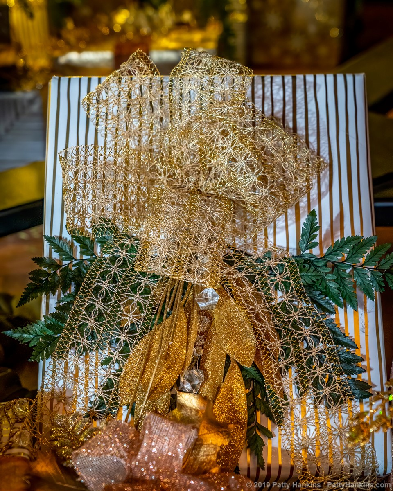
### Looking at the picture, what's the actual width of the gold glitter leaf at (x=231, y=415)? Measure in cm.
Somewhere near 2.7 centimeters.

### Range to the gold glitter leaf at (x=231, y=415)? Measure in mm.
Maybe 565 millimeters.

